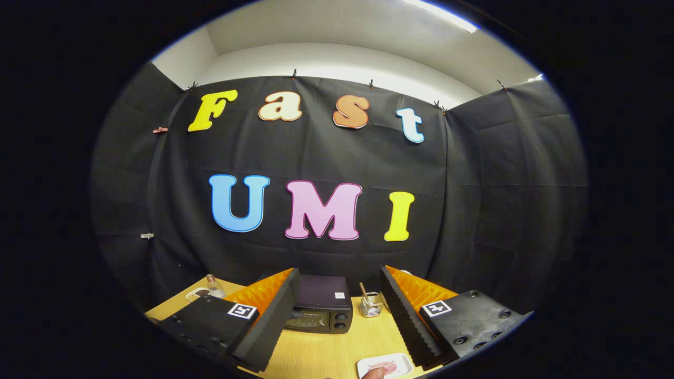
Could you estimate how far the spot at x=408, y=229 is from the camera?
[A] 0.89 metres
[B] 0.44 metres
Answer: [A]
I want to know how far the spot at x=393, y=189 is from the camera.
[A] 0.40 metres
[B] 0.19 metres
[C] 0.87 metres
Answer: [C]
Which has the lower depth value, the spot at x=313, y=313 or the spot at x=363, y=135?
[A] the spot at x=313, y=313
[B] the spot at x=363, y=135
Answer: [A]
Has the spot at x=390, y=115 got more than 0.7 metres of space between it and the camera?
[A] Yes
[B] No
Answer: [A]
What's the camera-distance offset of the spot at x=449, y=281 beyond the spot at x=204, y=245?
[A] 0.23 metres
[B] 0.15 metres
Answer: [B]
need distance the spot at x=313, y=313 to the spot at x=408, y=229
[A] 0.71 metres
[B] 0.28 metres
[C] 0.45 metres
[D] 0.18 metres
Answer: [A]
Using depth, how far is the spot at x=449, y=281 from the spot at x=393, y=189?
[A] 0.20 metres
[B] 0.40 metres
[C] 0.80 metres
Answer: [C]
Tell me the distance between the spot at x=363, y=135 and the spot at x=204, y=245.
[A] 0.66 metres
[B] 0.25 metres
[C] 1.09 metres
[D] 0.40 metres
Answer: [C]
